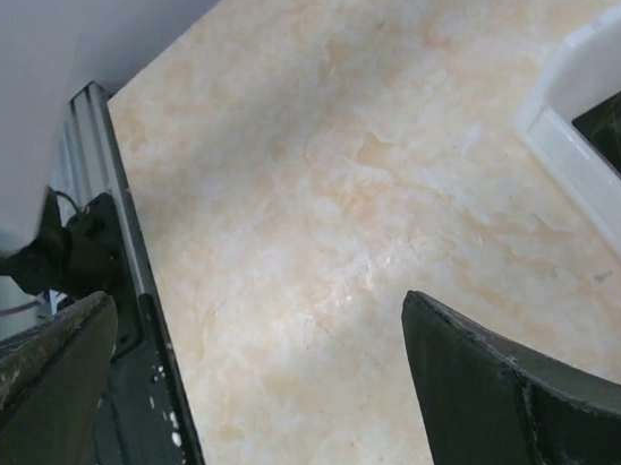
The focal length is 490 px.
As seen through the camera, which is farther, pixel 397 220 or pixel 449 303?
pixel 397 220

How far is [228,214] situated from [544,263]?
0.270m

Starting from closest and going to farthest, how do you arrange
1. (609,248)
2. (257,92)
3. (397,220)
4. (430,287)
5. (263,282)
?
(609,248) < (430,287) < (397,220) < (263,282) < (257,92)

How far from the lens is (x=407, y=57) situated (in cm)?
43.5

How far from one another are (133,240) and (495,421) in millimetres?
477

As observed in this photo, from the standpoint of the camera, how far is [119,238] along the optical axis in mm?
514

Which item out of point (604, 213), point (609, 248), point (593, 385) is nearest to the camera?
point (593, 385)

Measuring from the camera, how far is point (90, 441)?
43.0 centimetres

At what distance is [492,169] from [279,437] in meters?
0.251

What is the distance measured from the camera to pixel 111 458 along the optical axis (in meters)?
0.415

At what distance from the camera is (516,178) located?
1.160ft

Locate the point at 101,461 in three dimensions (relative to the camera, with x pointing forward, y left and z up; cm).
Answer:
(41.8, 18.6, -20.3)

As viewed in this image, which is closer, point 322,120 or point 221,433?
point 221,433

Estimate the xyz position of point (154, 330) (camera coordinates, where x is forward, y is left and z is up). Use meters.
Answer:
(0.454, 0.148, -0.094)

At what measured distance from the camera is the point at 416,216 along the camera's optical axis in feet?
1.237

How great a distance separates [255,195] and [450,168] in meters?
0.176

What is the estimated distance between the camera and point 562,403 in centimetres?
7.4

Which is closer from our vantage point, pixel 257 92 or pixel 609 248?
pixel 609 248

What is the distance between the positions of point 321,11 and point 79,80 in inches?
14.46

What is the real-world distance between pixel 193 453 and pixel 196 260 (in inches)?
6.66

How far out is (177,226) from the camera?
48.9 centimetres

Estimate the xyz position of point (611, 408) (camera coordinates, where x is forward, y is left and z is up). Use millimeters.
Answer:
(69, -40, -24)

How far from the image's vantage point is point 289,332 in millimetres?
390
